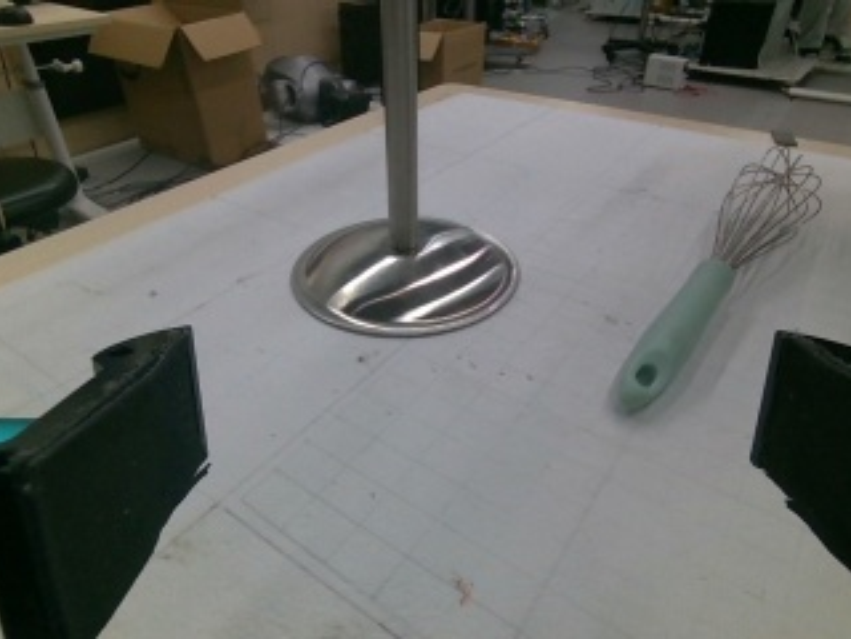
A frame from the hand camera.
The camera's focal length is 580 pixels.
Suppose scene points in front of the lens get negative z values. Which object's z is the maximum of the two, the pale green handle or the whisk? the pale green handle
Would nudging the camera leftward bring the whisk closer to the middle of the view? no
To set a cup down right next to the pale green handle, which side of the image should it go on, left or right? right
